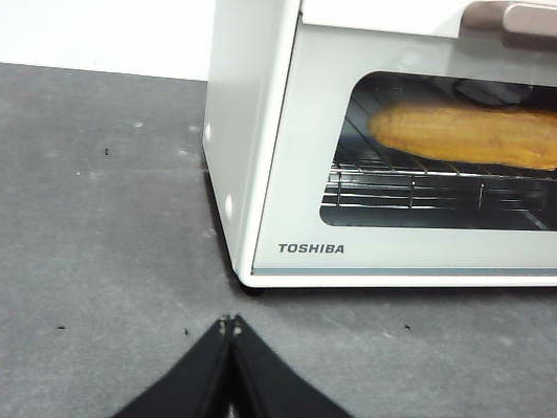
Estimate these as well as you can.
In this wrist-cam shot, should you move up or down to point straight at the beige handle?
Up.
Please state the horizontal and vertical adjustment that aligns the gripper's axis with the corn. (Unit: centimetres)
Right 15.3 cm; up 3.0 cm.
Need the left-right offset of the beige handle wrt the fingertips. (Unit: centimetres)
Right 11.7 cm.
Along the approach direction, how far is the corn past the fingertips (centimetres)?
15.6 cm.
